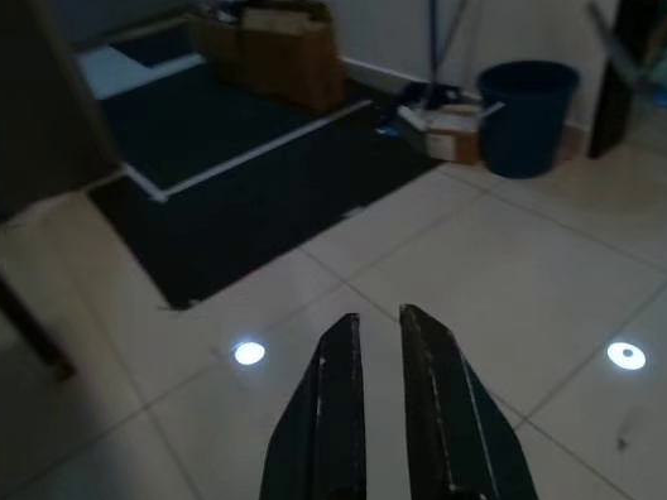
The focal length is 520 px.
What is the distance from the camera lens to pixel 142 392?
107.9 centimetres

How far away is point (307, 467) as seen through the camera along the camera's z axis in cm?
6.8

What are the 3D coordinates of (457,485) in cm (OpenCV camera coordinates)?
(1.6, 3.1, 6.7)

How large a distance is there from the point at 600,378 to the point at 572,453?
0.172 m

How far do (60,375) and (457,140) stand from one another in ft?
3.974

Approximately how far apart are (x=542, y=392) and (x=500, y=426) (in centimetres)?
98.2

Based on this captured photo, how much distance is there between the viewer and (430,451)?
2.88 inches

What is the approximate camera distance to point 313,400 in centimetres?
8.0

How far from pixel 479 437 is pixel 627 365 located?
1.071 meters

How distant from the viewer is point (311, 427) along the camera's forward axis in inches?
2.90

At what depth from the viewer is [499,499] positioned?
66 millimetres

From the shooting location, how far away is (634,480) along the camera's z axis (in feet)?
2.700

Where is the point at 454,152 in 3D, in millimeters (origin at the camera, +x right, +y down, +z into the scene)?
(365, -296, 1570)

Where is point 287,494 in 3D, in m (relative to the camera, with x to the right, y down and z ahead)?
(-0.006, 0.033, 0.069)

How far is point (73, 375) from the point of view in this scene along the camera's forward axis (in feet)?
3.743

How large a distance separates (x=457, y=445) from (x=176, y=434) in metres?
1.025

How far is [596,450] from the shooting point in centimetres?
86.5

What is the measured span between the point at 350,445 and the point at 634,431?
3.292ft
